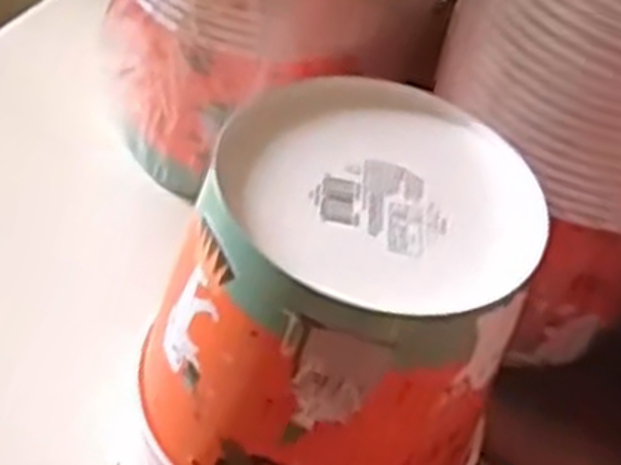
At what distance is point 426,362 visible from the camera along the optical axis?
0.408m

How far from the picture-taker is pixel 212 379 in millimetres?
438

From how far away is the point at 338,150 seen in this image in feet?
1.493

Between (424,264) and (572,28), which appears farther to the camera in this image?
(572,28)

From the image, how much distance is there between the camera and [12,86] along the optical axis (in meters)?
0.763

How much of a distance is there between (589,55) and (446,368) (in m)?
0.169

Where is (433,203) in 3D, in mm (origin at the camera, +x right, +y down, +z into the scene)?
(49, -12, 445)

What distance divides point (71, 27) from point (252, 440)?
0.470 metres

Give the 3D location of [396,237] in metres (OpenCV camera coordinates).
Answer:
(0.033, 0.002, 0.427)

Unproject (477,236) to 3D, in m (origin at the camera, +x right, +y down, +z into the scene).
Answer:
(0.064, 0.001, 0.432)

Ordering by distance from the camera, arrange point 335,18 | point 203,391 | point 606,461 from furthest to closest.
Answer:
point 606,461 > point 335,18 > point 203,391

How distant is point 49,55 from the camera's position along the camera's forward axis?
790 mm

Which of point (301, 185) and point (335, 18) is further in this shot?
point (335, 18)

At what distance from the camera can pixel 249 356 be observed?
1.373 ft

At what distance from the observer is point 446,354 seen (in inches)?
16.11

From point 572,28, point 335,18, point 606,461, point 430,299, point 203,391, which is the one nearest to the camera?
point 430,299

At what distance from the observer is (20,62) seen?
774mm

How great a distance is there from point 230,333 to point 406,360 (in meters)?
0.068

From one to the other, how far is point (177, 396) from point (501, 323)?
5.43 inches

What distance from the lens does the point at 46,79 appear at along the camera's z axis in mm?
781

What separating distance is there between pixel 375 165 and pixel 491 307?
0.084m

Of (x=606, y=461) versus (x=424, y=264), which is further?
(x=606, y=461)

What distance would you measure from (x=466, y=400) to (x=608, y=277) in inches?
7.07
